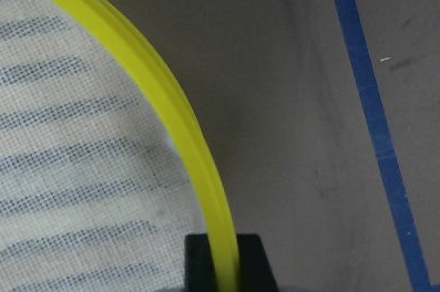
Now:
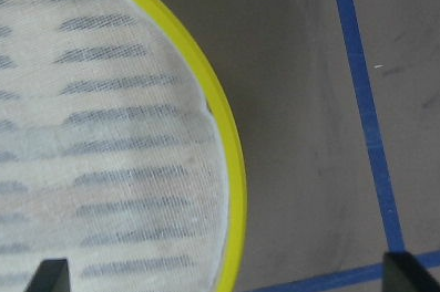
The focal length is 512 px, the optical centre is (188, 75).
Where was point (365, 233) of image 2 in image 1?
[381, 263]
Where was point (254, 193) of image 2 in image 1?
[244, 225]
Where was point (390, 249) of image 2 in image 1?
[411, 279]
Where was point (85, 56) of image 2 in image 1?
[3, 80]
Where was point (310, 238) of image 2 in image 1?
[316, 274]
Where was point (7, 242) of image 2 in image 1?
out of view
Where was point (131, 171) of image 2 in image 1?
[78, 235]
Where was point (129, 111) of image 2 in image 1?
[69, 151]
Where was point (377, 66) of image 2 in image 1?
[383, 59]
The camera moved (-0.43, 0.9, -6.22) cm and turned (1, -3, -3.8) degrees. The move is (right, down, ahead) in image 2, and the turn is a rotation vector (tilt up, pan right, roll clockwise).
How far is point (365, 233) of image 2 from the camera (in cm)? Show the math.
Match in image 1: (381, 263)
Lens distortion: small
Without the rotation = (381, 263) rotated by (-1, 3, 3.8) degrees = (400, 291)
Parallax in y = 291 - 233 = 58 px
Pixels from centre = 291 - 75 = 216 px
Depth = (focal length * move down - pixels from centre * move ahead) / parallax = (512 * 0.9 - 216 * (-6.22)) / 58 = (460.8 - (-1343.52)) / 58 = 1804.32 / 58 = 31.1 cm
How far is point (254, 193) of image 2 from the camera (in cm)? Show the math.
Match in image 1: (244, 225)
Lens distortion: small
Without the rotation = (244, 225) rotated by (-1, 3, 3.8) degrees = (261, 240)
Parallax in y = 240 - 193 = 47 px
Pixels from centre = 240 - 75 = 165 px
Depth = (focal length * move down - pixels from centre * move ahead) / parallax = (512 * 0.9 - 165 * (-6.22)) / 47 = (460.8 - (-1026.3)) / 47 = 1487.1 / 47 = 31.6 cm
